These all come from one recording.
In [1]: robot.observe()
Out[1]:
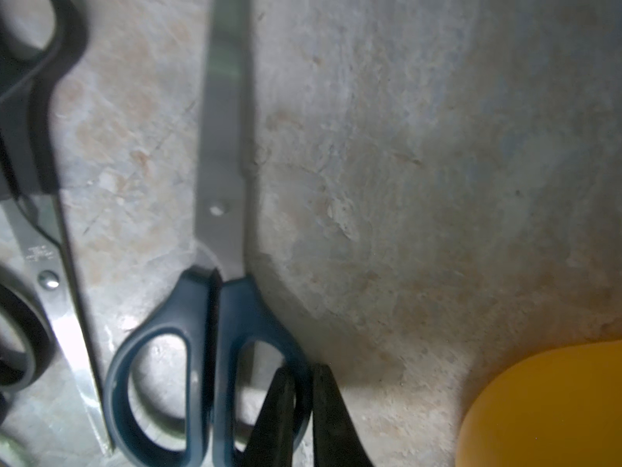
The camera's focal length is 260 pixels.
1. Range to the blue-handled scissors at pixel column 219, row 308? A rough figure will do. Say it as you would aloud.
eight centimetres
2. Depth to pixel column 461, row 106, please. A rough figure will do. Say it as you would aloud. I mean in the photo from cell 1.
nine centimetres
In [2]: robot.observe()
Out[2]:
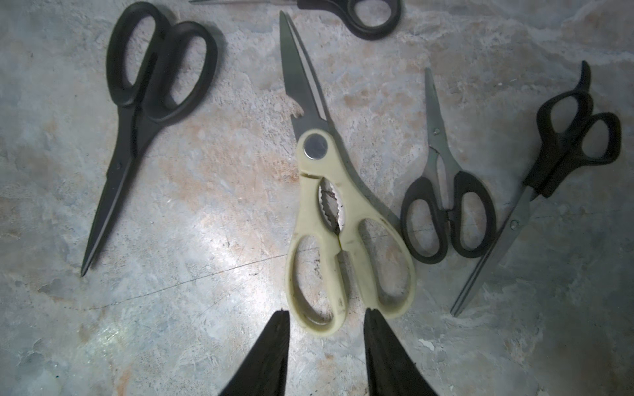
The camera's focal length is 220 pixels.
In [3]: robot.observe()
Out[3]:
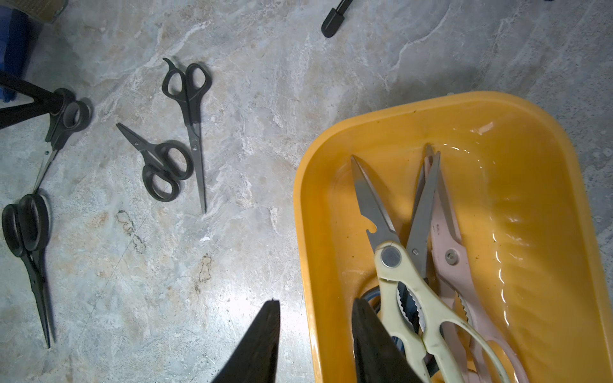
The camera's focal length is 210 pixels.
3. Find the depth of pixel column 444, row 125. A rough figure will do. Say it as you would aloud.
sixteen centimetres
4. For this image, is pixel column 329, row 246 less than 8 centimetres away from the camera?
no
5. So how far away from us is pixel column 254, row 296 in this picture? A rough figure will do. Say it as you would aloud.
twenty-two centimetres
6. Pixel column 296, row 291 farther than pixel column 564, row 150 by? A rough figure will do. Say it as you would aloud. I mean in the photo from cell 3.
ten centimetres
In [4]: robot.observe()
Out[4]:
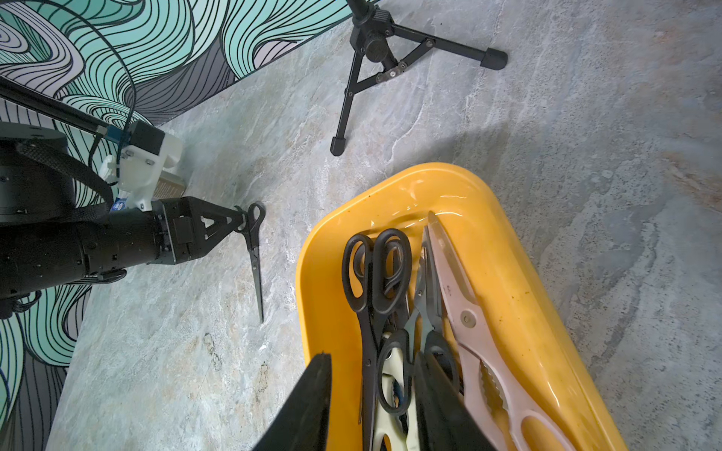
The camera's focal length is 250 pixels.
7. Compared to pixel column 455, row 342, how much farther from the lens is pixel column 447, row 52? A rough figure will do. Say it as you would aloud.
eight centimetres
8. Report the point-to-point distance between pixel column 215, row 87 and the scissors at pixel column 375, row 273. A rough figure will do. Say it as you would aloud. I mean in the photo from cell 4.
fifty-five centimetres
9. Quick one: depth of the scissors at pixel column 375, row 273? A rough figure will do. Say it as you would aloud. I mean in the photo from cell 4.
twenty-one centimetres
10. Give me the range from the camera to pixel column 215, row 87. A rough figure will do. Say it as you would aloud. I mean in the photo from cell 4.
fifty-four centimetres
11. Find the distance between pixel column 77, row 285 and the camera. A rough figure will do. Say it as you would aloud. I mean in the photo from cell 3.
twenty-six centimetres
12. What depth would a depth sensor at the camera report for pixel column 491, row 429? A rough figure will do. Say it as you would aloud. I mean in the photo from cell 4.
sixteen centimetres
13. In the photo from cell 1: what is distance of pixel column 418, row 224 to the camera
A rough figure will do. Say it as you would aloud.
nine centimetres
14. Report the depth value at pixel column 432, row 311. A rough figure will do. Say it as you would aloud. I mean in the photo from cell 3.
fifteen centimetres
